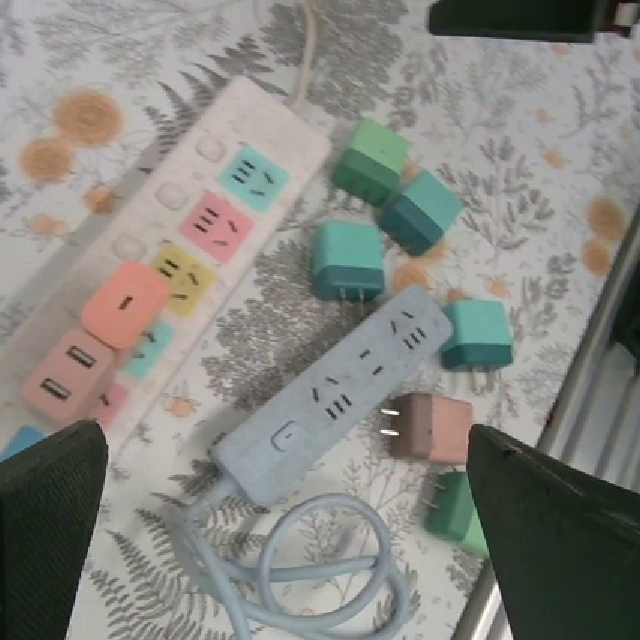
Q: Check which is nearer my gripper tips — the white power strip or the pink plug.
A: pink plug
